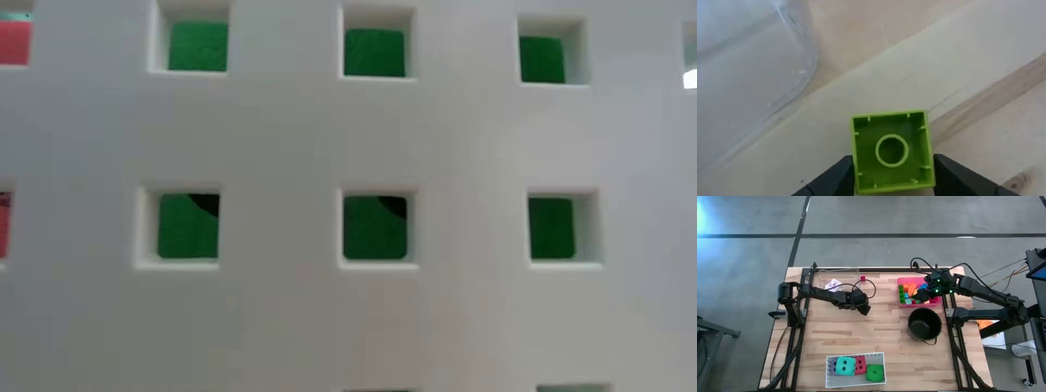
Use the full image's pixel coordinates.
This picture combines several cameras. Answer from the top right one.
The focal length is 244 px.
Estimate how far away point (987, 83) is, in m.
0.12
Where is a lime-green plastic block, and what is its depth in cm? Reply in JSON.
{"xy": [891, 151], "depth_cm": 10.3}
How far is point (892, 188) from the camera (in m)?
0.10
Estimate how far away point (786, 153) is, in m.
0.12
